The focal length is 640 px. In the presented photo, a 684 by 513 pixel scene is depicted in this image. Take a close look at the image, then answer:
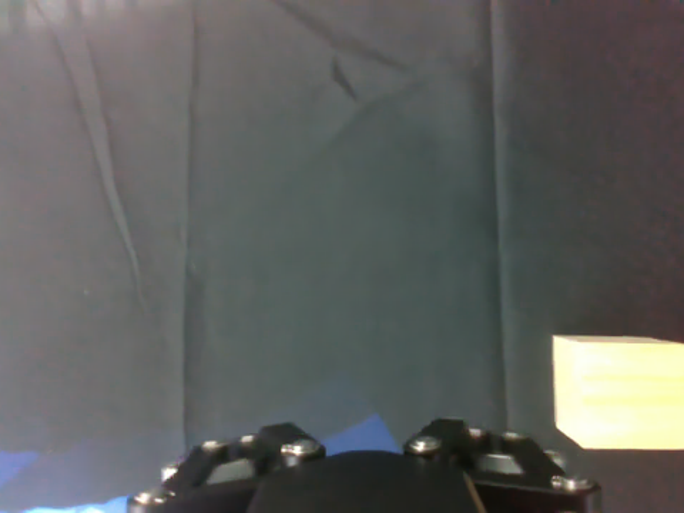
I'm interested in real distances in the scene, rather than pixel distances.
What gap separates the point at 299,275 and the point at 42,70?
22.7cm

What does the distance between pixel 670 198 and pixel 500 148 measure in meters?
0.117

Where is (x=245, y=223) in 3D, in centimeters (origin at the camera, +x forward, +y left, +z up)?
(43.9, 6.5, 2.3)

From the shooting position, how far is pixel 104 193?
1.468 ft

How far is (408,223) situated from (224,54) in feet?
0.561

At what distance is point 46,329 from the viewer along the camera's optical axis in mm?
445

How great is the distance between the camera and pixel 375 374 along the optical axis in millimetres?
427

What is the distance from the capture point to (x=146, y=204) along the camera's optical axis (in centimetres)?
44.5

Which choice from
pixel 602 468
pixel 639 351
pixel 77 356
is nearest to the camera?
pixel 639 351

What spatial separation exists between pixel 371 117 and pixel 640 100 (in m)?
0.181

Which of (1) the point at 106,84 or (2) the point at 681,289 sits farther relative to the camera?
(1) the point at 106,84

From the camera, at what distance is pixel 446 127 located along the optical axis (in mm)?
433

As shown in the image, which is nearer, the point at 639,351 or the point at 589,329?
the point at 639,351

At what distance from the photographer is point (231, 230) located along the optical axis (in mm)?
440

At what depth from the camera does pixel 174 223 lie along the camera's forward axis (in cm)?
44.3

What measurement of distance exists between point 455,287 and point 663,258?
138mm

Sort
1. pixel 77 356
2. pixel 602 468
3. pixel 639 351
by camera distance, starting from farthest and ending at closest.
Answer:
pixel 77 356 → pixel 602 468 → pixel 639 351

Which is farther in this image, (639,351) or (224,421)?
(224,421)

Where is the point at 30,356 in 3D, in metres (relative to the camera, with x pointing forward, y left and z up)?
(0.445, 0.207, -0.067)

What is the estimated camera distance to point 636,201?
1.378ft

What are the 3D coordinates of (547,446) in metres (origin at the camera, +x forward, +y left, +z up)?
(0.415, -0.134, -0.124)

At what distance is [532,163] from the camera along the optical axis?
427mm

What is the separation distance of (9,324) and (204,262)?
137 millimetres
